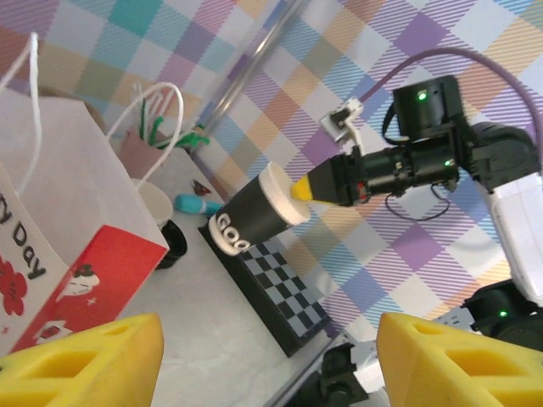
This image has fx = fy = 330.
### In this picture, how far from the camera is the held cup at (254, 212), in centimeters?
40 cm.

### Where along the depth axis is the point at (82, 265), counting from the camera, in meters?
0.26 m.

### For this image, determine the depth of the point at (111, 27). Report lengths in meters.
0.67 m.

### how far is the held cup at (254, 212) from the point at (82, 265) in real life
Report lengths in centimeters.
19 cm.

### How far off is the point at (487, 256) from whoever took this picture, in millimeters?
724 mm.

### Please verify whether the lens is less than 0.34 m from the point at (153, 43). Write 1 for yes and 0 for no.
0

